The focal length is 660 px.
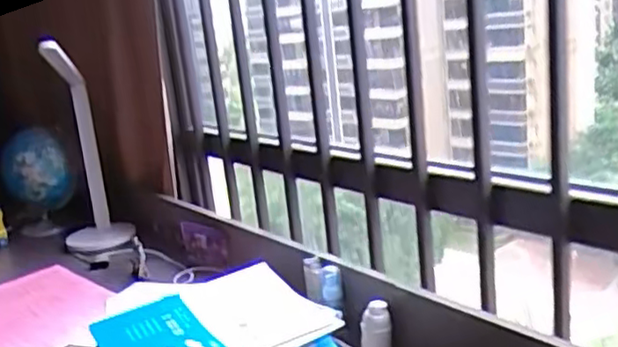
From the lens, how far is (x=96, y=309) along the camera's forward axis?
4.372 ft

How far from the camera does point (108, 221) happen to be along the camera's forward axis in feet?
6.051

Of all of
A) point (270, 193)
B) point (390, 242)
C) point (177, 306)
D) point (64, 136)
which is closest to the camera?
point (177, 306)

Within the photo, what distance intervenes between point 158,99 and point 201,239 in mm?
494

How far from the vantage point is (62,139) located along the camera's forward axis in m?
1.963

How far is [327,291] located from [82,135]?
1069 millimetres

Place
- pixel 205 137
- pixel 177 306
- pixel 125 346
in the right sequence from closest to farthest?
pixel 125 346
pixel 177 306
pixel 205 137

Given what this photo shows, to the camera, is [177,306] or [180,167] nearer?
[177,306]

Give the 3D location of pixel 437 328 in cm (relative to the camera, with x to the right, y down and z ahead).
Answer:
(18.3, 22.2, 94.2)

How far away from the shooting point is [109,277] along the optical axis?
1.509 m

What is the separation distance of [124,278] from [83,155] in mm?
550

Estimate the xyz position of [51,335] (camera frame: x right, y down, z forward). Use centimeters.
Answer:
(-47.4, 29.9, 121.7)

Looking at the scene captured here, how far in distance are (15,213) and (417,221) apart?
136.1 centimetres

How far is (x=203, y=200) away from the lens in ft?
6.193

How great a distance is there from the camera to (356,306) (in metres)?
1.045

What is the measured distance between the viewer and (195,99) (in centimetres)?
176.9

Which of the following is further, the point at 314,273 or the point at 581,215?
the point at 314,273

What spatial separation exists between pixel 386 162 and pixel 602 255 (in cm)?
42.7

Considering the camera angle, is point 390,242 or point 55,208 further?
point 55,208

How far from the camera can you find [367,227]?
1.340 m

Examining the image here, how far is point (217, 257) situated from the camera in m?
1.503

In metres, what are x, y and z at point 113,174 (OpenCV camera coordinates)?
(-0.562, 0.004, 1.894)

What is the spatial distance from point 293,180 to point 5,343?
638 millimetres
